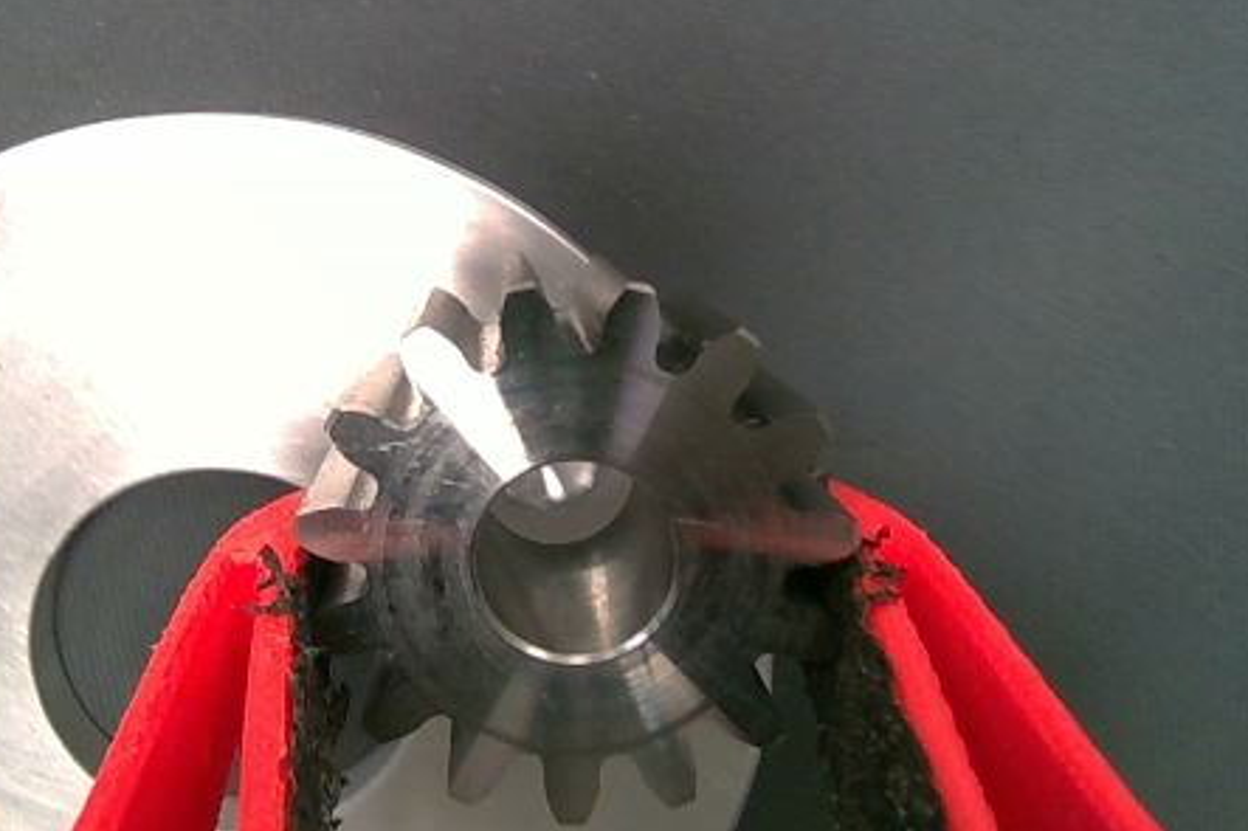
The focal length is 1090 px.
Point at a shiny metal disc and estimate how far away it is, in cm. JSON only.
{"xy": [128, 302], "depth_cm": 12.7}
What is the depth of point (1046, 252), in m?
0.132
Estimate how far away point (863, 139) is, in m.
0.130
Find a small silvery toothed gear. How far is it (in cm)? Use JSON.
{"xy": [615, 592], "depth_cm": 8.1}
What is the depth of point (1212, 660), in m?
0.139
